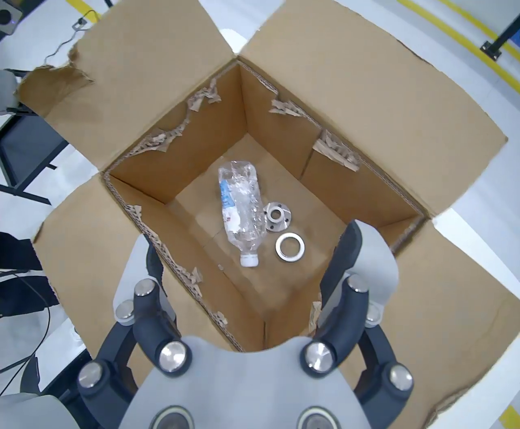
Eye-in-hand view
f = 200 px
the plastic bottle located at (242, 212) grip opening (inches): 2.8
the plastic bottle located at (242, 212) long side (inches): 7.6
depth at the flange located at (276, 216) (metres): 0.364
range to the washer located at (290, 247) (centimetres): 35.5
